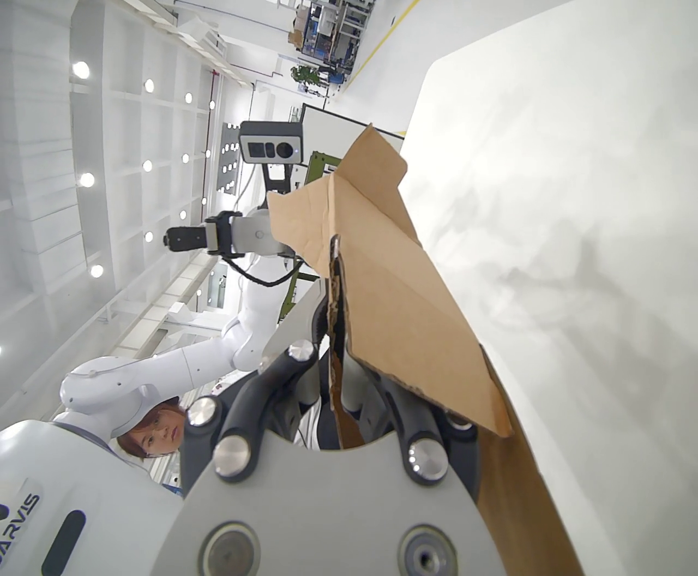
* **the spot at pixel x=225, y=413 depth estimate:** 6.8 cm
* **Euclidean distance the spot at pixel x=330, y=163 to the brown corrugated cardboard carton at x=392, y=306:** 87.4 cm
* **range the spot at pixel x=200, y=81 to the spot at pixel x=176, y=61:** 80.7 cm
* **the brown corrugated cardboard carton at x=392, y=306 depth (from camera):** 8.3 cm
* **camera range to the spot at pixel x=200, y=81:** 549.1 cm
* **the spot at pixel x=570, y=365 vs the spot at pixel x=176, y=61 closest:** the spot at pixel x=570, y=365
